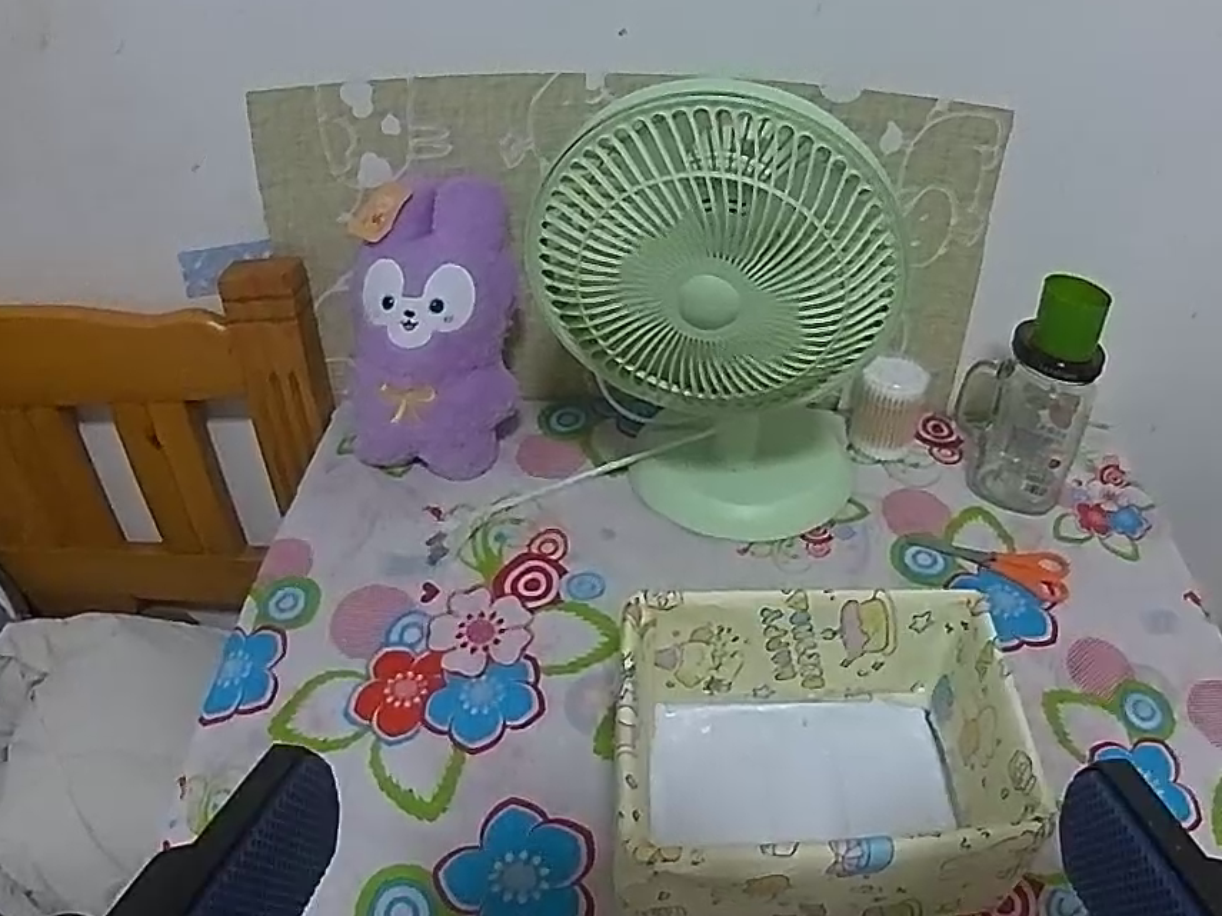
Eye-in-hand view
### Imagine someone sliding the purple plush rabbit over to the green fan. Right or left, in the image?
right

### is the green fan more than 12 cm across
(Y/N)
Y

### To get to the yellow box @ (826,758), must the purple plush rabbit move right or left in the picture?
right

